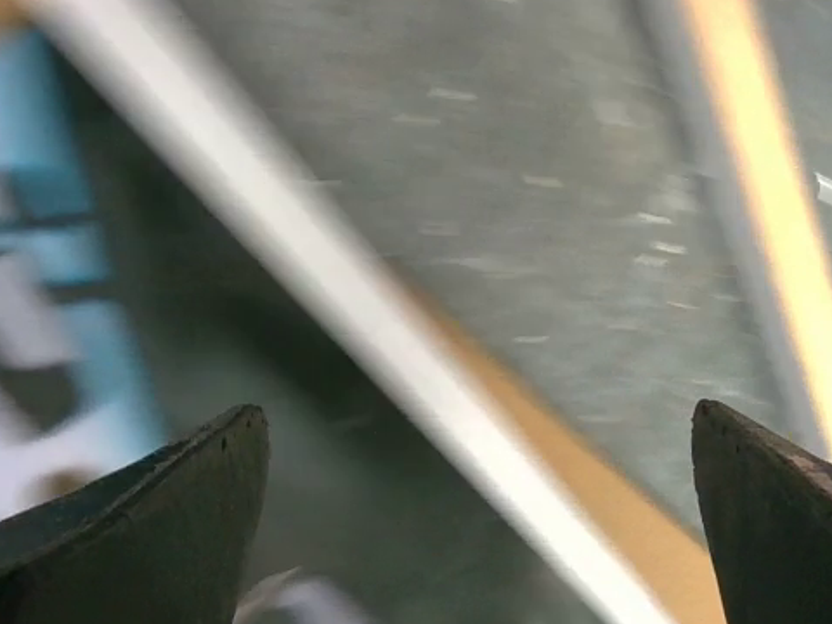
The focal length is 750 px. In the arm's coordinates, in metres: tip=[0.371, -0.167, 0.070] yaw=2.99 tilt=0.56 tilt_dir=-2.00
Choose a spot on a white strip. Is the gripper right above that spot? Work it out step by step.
White strip: at (97, 4)
Where the gripper would land: (439, 317)
Error right in the image ≈ -0.073 m
Error up in the image ≈ 0.079 m
Image right, in the arm's axes = (cos(yaw), sin(yaw)) = (cos(2.99), sin(2.99)) = (-0.989, 0.151)
Image up, in the arm's axes = (-sin(yaw), cos(yaw)) = (-0.151, -0.989)
Move = error right · image right + error up · image up = -0.073 · (-0.989, 0.151) + 0.079 · (-0.151, -0.989) = (0.060, -0.089) m
Goal = tip + move = (0.371, -0.167) + (0.060, -0.089) = (0.431, -0.256) m
Distance to move = √(0.060² + (-0.089)²) = 0.107 m
Lined up (within 0.02 m)? 0.107 ≥ 0.02, so no
